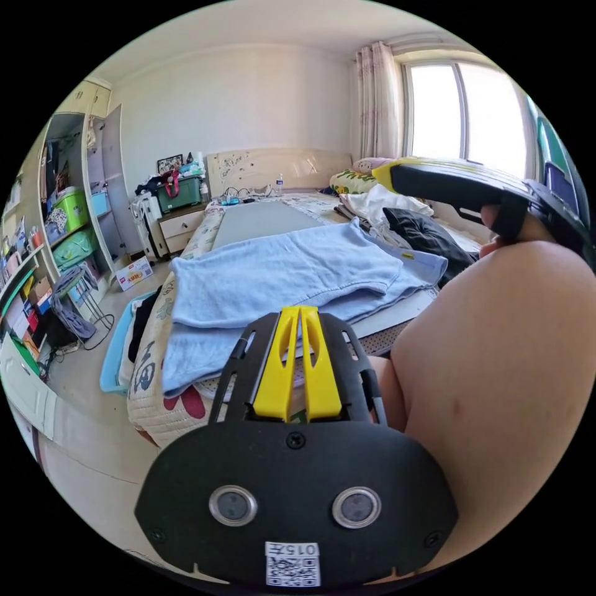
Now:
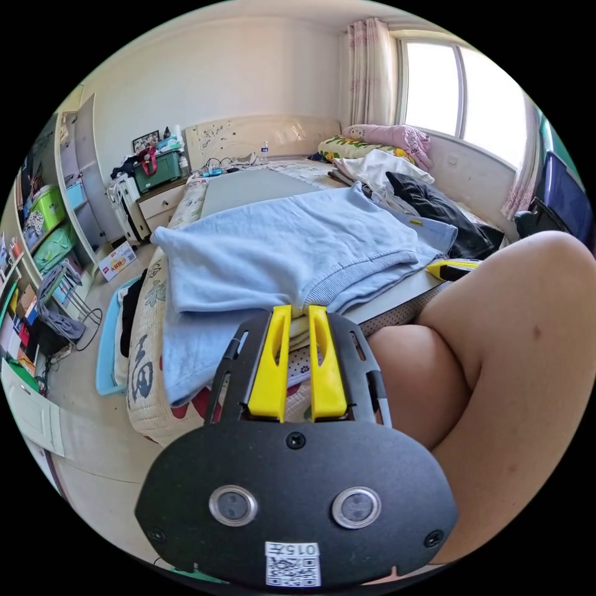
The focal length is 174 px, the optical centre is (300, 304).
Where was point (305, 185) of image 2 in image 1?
[311, 220]
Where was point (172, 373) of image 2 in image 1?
[169, 370]
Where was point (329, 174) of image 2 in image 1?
[335, 209]
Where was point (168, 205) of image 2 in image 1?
[187, 228]
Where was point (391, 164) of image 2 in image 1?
[392, 198]
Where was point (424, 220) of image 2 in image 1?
[416, 252]
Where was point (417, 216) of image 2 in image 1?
[409, 250]
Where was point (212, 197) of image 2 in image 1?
[225, 227]
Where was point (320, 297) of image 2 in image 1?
hidden
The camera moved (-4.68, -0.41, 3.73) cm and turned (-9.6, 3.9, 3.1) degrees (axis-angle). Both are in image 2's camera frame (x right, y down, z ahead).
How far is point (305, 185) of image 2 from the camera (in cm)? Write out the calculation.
Same point in image 1: (311, 220)
Lens distortion: too large to triangulate
Estimated depth ≈ 62.2 cm
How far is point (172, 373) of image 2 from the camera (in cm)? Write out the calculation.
Same point in image 1: (169, 370)
Lens distortion: too large to triangulate
Estimated depth ≈ 13.6 cm
